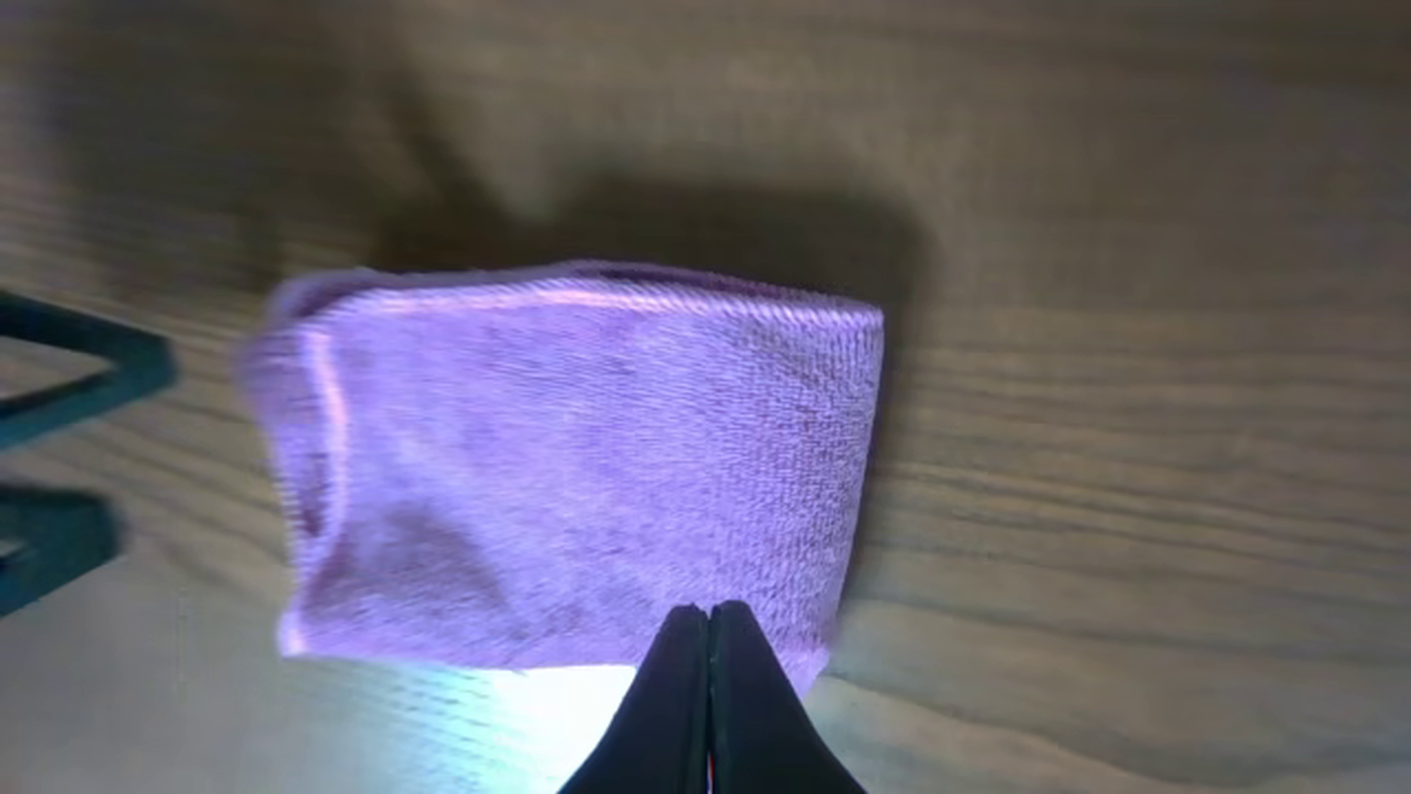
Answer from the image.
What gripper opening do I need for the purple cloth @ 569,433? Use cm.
10.3 cm

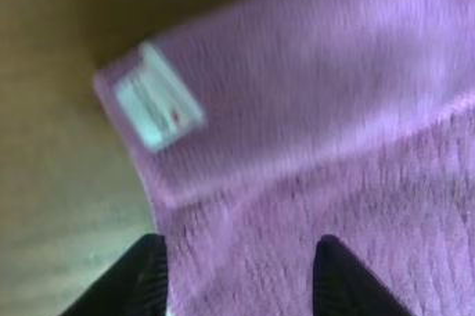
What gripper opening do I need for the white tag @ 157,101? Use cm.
2.2 cm

